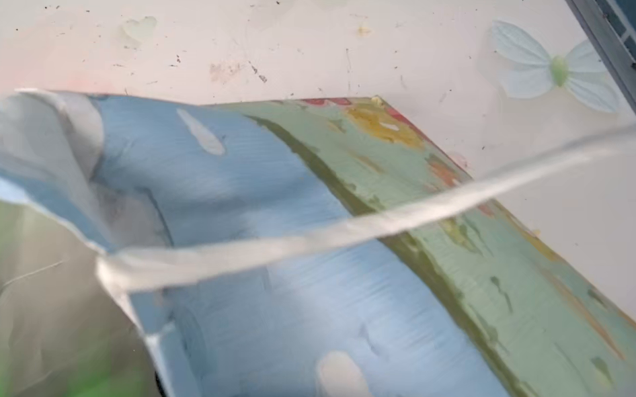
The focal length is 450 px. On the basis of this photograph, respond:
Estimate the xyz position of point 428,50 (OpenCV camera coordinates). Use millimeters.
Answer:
(90, -122, 443)

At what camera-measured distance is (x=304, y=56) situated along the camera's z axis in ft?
1.39

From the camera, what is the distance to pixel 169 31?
42.4 centimetres

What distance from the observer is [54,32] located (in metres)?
0.41

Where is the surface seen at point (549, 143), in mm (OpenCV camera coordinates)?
(169, -39, 407)

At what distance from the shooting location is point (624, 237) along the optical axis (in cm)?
37.5

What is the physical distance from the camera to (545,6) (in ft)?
1.58

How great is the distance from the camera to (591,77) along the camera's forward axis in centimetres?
44.5

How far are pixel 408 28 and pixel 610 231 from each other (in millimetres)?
218

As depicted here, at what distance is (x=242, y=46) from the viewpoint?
424 mm

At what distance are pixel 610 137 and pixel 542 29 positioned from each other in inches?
4.47

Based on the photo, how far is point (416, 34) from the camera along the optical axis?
45.0 cm

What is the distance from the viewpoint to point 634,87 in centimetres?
50.3

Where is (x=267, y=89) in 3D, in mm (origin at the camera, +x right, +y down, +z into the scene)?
(-47, -89, 402)
